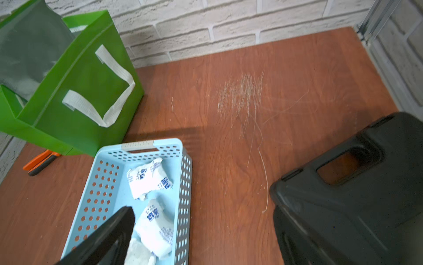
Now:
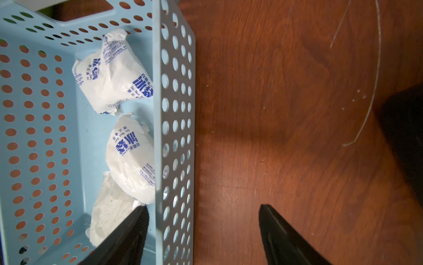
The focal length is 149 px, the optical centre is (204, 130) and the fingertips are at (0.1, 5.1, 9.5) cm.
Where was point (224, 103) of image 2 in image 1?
[205, 192]
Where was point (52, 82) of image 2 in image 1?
[111, 180]
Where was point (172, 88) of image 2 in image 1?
[182, 184]
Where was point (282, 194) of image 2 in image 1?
[239, 246]
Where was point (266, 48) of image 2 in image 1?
[223, 166]
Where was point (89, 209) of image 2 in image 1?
out of view
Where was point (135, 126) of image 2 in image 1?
[157, 205]
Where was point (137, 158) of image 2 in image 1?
[158, 223]
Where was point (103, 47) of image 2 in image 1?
[150, 164]
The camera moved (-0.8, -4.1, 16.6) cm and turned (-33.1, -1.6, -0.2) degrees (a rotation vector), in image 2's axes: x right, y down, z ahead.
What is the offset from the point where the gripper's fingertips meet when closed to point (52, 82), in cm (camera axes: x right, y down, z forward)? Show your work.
Same point in image 1: (111, 180)
Lens distortion: small
Corrected for the turn = (111, 180) rotated by (33.1, 1.6, 0.2) degrees = (118, 91)
Parallax in x = 118 - 52 = 66 px
Pixels from centre = 118 - 204 = -86 px
Depth = (focal length * move right - pixels from centre * move ahead) / parallax = (149 * (-0.8) - (-86) * 16.6) / 66 = (-119.2 - (-1427.6)) / 66 = 1308.4 / 66 = 19.8 cm
Right of the camera: about -20.3 cm
Down from the camera: about -6.0 cm
Offset = (right, down, depth) - fingertips = (-20.3, -6.0, 19.8) - (0.1, 5.1, 9.5) = (-20.4, -11.1, 10.3) cm
Between the fingers? no
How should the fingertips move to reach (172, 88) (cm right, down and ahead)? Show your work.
Same point in image 1: (182, 184)
Lens distortion: small
Corrected for the turn = (182, 184) rotated by (33.1, 1.6, 0.2) degrees = (187, 95)
Parallax in x = 187 - 172 = 15 px
Pixels from centre = 187 - 204 = -17 px
Depth = (focal length * move right - pixels from centre * move ahead) / parallax = (149 * (-0.8) - (-17) * 16.6) / 15 = (-119.2 - (-282.2)) / 15 = 163 / 15 = 10.9 cm
Right of the camera: about -2.3 cm
Down from the camera: about -2.8 cm
Offset = (right, down, depth) - fingertips = (-2.3, -2.8, 10.9) - (0.1, 5.1, 9.5) = (-2.4, -7.9, 1.4) cm
Between the fingers? no
